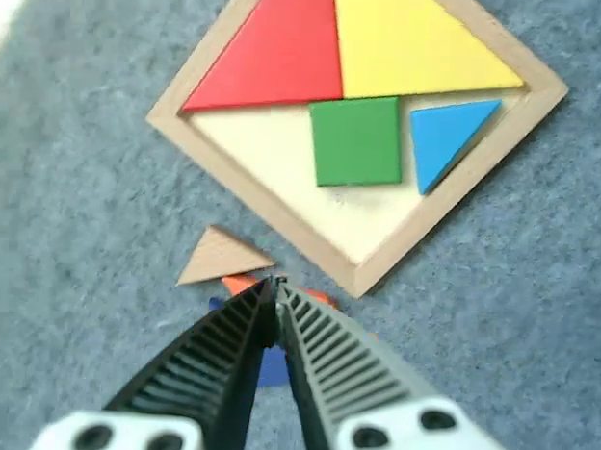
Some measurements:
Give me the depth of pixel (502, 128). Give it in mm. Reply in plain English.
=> Approximately 167mm.
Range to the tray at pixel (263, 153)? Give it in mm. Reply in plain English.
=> 189mm, roughly.
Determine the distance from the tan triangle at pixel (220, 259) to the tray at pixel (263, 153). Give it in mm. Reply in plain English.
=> ~51mm
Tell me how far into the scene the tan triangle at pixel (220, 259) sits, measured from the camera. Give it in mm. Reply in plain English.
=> Maybe 196mm.
